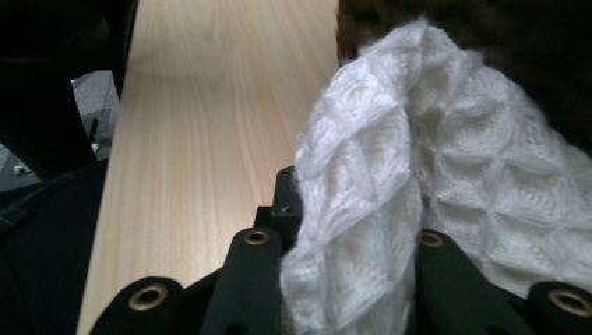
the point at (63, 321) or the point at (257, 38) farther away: point at (257, 38)
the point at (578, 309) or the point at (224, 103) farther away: point at (224, 103)
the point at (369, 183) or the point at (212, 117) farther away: point at (212, 117)
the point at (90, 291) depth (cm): 13.2
